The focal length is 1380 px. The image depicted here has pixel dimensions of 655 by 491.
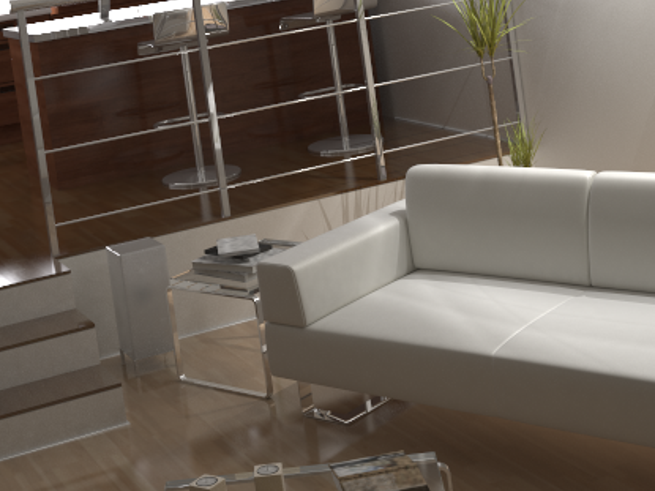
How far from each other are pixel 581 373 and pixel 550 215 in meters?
0.80

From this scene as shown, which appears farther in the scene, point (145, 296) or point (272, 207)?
point (272, 207)

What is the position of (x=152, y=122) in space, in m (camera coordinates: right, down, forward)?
(-0.89, -0.61, 7.04)

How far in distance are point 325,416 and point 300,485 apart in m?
1.11

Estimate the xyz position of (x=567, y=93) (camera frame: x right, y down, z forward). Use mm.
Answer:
(1053, -665, 6181)

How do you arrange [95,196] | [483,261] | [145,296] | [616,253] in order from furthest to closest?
[95,196], [145,296], [483,261], [616,253]

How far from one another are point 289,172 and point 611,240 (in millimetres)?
1839

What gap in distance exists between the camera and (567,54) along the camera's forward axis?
20.0 ft

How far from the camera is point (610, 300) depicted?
4485 millimetres

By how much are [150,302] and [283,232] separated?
794mm

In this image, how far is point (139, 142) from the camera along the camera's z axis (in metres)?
7.03

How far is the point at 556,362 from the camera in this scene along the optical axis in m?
4.10

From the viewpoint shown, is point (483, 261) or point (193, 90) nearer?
point (483, 261)

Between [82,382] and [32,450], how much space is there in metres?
0.30

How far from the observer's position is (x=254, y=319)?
6.05 meters

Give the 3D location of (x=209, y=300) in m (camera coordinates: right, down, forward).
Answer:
(-0.50, 0.23, 5.95)

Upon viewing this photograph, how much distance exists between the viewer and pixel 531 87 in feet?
21.0

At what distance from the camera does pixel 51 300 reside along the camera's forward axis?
5385 millimetres

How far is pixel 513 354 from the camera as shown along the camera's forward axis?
165 inches

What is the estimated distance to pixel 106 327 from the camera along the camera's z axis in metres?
5.77

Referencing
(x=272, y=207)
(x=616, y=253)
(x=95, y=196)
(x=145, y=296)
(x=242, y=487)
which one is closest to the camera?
(x=242, y=487)

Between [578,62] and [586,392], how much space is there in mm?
2356

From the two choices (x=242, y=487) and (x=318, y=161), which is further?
(x=318, y=161)
